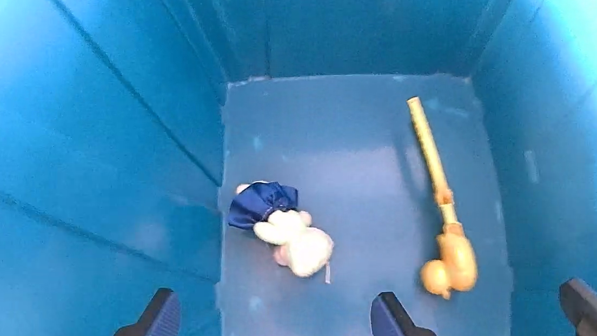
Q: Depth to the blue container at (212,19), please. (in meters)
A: 0.291 meters
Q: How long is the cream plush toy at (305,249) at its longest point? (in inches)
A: 2.5 inches
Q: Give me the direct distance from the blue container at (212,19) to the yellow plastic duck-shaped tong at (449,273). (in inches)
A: 13.1 inches
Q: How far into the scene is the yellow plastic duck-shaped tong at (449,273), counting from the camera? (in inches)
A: 10.7 inches
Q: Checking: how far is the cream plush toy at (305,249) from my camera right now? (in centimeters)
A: 27.9 centimeters
